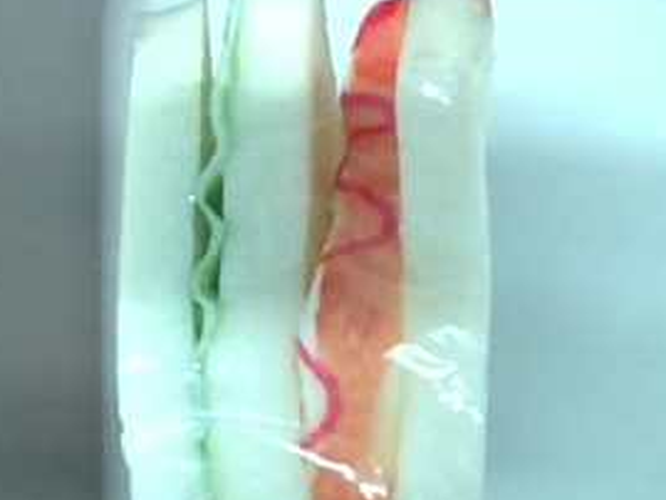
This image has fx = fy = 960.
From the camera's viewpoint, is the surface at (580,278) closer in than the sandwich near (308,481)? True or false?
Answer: False
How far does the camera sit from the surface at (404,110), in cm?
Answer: Estimated at 11.7 cm.
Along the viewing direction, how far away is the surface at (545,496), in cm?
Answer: Maybe 31.8 cm.
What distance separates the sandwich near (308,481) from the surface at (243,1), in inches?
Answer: That's roughly 2.4 in.
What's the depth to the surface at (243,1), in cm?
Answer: The camera is 12.2 cm from the surface at (243,1).
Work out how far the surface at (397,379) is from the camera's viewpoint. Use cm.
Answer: 11.1 cm.
